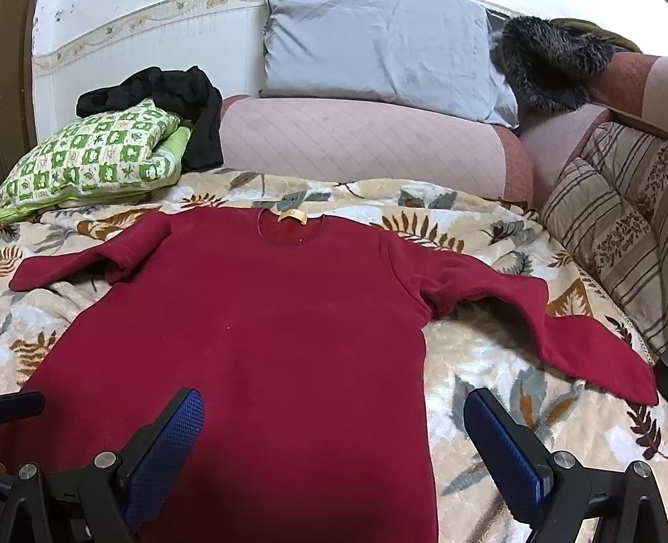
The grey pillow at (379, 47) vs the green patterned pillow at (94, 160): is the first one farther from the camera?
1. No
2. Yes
2
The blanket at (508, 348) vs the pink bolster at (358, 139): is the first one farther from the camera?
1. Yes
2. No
2
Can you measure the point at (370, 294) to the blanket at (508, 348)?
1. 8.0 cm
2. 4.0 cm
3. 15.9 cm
3
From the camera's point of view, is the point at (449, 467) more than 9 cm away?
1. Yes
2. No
1
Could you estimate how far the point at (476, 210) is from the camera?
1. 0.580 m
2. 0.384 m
1
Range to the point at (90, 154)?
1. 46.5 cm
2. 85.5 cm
1
